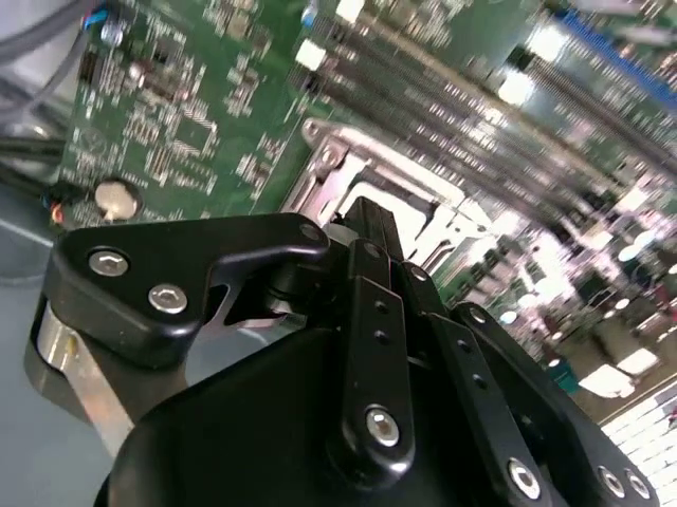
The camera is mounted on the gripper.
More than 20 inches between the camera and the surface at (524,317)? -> no
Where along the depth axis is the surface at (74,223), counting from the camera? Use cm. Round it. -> 22 centimeters or so.
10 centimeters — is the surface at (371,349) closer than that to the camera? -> yes
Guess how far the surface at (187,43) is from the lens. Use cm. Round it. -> It's roughly 17 centimeters from the lens.
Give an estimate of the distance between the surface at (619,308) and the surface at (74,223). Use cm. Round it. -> 29 centimeters or so.
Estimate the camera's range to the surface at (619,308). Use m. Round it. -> 0.23 meters from the camera.
